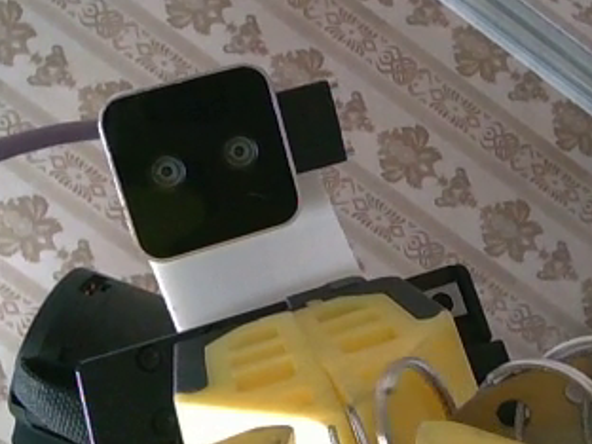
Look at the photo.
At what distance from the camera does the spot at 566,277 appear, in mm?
Roughly 783 mm
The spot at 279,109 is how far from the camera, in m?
Roughly 0.186 m
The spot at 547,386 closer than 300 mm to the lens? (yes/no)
Yes
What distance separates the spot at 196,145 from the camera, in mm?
Roughly 185 mm
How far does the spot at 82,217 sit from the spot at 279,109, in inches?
Roughly 23.8 in
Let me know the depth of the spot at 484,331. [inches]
Roughly 7.7 in
